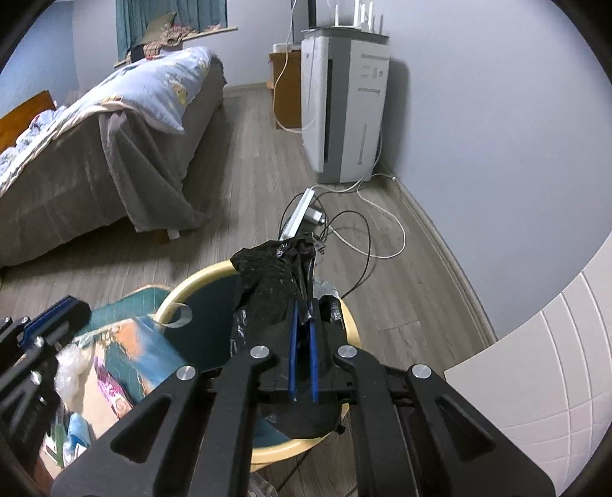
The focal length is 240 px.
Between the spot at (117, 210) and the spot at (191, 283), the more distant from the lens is the spot at (117, 210).
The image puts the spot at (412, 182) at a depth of 716 mm.
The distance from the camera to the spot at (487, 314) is 435 mm.
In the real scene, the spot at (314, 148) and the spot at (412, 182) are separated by 405 mm, point to point.
